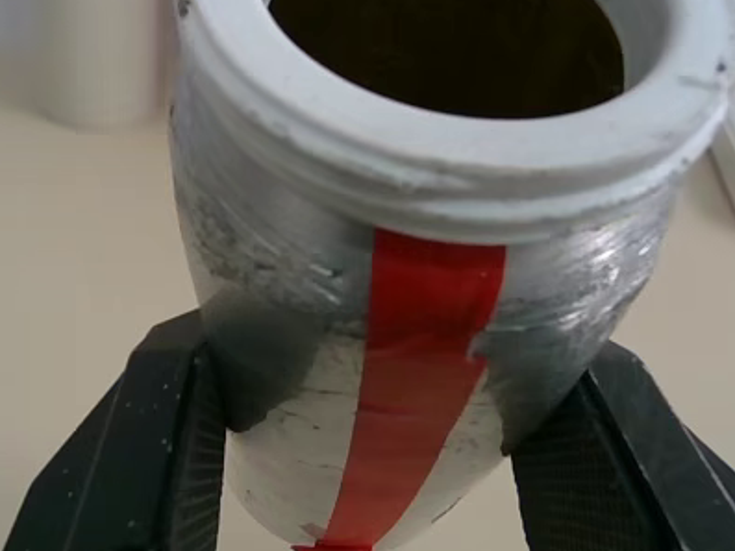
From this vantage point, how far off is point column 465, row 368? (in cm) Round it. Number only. 6
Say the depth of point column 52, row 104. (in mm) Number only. 418
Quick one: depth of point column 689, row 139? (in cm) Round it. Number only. 6
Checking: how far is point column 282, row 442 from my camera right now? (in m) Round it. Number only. 0.08
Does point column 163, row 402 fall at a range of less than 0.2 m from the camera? yes
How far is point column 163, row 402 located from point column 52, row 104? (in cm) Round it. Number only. 40
